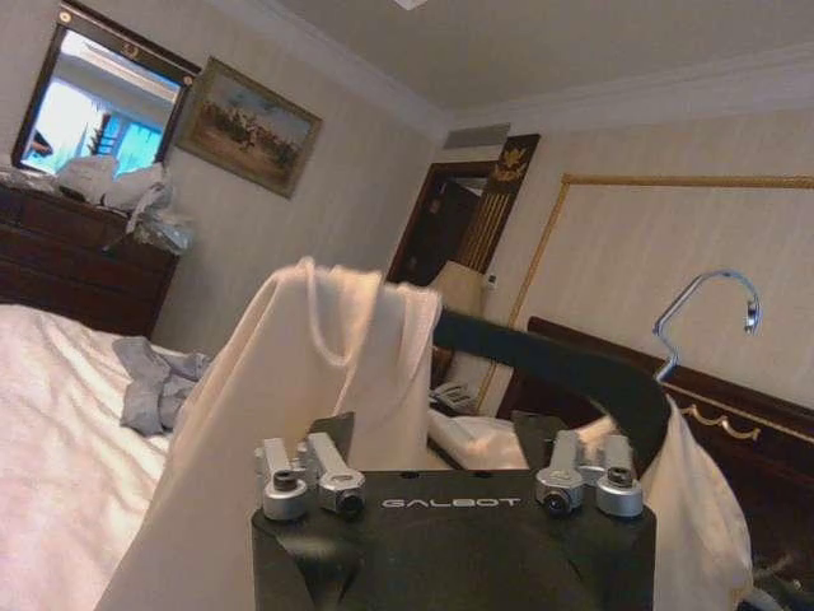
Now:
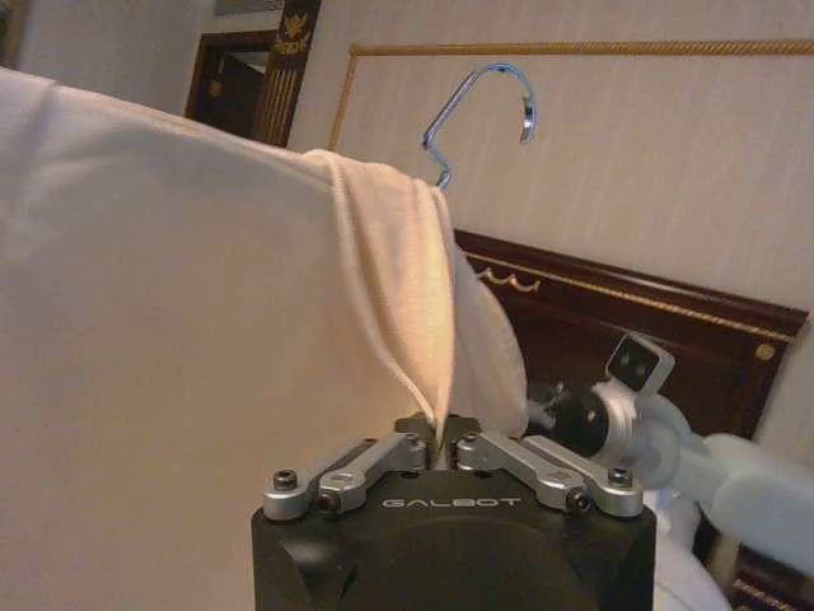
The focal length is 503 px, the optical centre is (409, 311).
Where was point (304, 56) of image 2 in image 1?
[518, 182]
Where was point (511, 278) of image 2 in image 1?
[722, 420]
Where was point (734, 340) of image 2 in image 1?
out of view
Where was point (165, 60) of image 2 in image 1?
[399, 183]
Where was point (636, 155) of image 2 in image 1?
out of view
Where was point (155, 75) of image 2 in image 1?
[389, 195]
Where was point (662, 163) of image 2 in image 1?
out of view
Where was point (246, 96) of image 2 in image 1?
[460, 213]
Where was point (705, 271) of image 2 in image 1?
out of view
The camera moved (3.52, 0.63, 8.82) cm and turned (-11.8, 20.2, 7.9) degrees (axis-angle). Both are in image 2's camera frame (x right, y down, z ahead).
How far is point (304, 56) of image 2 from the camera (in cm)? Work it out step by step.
In image 1: (518, 182)
Lens distortion: small
Corrected for the turn = (518, 182) rotated by (11.8, -20.2, -7.9) degrees = (312, 62)
Shift in x = 312 - 304 = 8 px, too small to triangulate
Depth by eye: about 273.8 cm
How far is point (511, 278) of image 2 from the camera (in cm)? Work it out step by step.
In image 1: (722, 420)
Lens distortion: small
Corrected for the turn = (722, 420) rotated by (11.8, -20.2, -7.9) degrees = (514, 280)
Shift in x = 514 - 511 = 3 px, too small to triangulate
Depth by eye: about 190.4 cm
